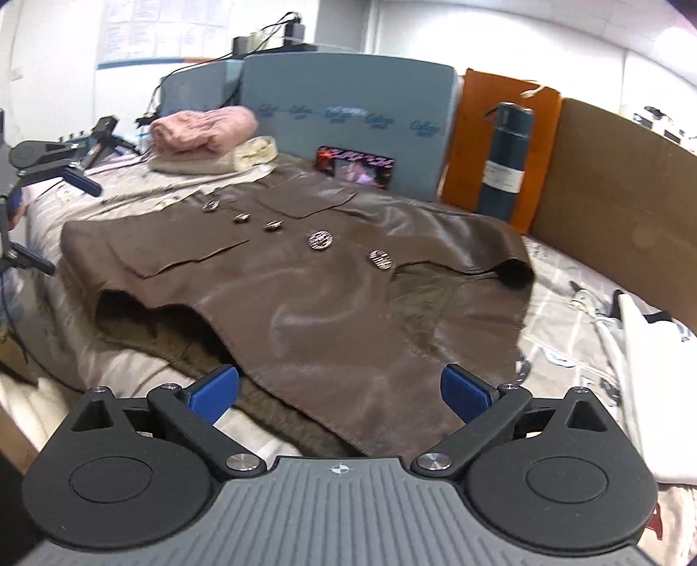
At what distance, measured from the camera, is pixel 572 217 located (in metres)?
0.461

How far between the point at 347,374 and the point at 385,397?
0.091 feet

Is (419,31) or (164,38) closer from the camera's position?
(164,38)

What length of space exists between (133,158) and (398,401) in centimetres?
104.8

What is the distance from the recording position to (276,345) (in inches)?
8.30

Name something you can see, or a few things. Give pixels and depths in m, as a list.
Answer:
- dark teal cylindrical bottle [505, 161]: 0.445 m
- pale patterned bedsheet [561, 304]: 0.306 m
- brown leather button-front jacket [313, 278]: 0.278 m
- cream folded garment [243, 158]: 0.605 m
- orange board [474, 143]: 0.526 m
- folded pink knit sweater [204, 129]: 0.578 m

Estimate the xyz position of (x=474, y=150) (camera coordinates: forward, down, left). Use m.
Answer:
(0.531, -0.264, -0.260)

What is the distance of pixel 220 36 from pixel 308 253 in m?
2.963

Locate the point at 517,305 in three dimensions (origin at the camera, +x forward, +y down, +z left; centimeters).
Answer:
(27.4, 1.4, -17.1)

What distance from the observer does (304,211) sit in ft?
1.387

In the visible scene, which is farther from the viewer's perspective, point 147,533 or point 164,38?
point 164,38

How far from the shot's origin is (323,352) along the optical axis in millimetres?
211

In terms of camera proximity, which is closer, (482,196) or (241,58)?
(482,196)

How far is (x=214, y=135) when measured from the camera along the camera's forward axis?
528 mm

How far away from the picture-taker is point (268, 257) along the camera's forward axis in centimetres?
30.7

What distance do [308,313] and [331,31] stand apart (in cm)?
413.2

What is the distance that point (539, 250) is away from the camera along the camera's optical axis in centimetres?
43.4

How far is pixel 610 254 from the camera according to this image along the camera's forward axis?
1.372 ft
